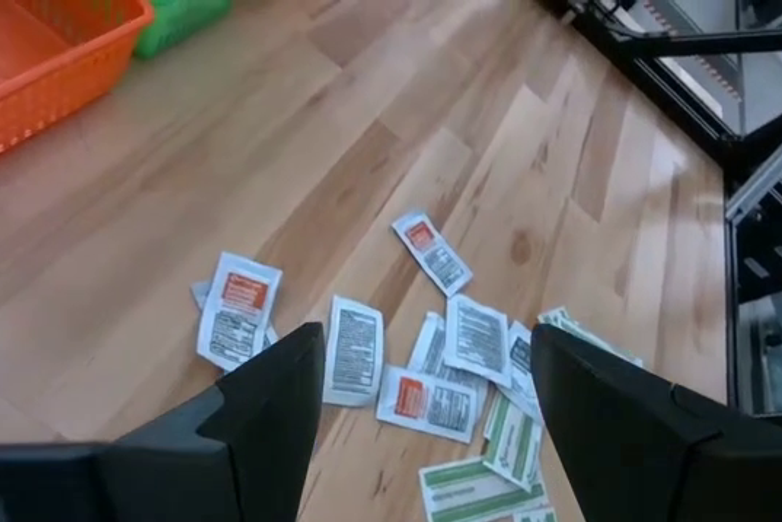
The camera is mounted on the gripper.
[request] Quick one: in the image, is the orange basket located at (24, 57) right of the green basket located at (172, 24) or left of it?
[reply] Left
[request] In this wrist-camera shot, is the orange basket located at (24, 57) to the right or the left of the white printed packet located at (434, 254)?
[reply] Left
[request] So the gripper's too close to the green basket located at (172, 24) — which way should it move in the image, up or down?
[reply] Down
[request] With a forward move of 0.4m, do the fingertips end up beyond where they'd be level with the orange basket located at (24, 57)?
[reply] Yes
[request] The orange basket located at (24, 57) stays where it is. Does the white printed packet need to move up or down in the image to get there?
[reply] Up
